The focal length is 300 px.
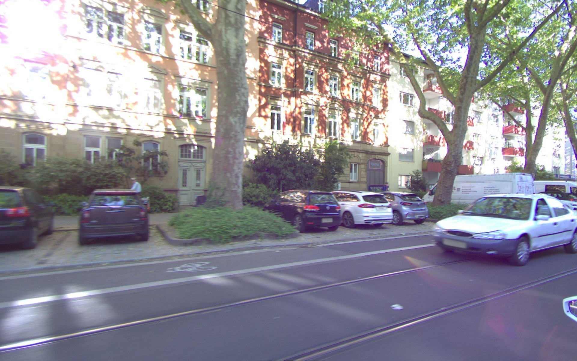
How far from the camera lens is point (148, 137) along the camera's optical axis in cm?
1806

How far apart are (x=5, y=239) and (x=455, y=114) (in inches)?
674

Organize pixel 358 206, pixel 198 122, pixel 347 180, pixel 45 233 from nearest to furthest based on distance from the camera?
pixel 45 233
pixel 358 206
pixel 198 122
pixel 347 180

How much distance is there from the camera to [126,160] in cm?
1731

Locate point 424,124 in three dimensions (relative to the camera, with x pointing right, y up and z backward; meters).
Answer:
(15.45, 6.47, -34.21)

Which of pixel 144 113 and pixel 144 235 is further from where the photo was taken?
pixel 144 113

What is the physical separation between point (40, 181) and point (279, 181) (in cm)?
1271

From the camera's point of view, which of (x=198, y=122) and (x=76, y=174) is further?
(x=198, y=122)

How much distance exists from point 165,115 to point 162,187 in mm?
4319

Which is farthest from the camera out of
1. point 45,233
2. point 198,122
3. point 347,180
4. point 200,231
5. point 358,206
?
point 347,180

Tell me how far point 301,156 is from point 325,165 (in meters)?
1.89

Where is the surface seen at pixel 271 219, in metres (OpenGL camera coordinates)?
(-0.60, -1.11, -9.37)

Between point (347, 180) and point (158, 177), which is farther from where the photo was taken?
point (347, 180)

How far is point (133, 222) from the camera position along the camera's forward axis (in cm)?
796

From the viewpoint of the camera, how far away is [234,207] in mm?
9745

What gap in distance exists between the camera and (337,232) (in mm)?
10384

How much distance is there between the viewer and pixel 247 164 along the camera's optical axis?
20478 millimetres

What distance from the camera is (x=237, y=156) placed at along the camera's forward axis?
9.63 metres

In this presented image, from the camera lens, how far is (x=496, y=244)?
6067 millimetres

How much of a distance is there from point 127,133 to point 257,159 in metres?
7.95

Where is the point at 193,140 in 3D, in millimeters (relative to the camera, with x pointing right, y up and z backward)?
(-6340, 2662, -19346)

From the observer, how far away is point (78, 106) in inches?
641

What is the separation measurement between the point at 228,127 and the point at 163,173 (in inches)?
429
